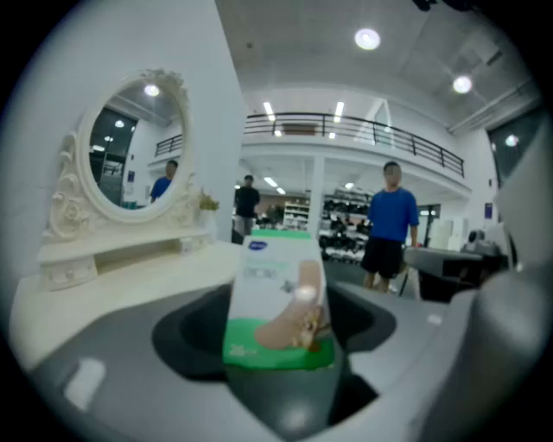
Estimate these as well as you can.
What depth does the camera see the surface at (359,281) at in m? Roughly is fine.
Answer:
1.9 meters
How far off is the surface at (274,160) from whoever took this picture in m? Roughly is fine.
Answer:
3.3 meters
If you stretched a string from the surface at (318,173) straight to the surface at (192,244), how long would it be in m? Roughly is fine.
Answer:
2.7 meters
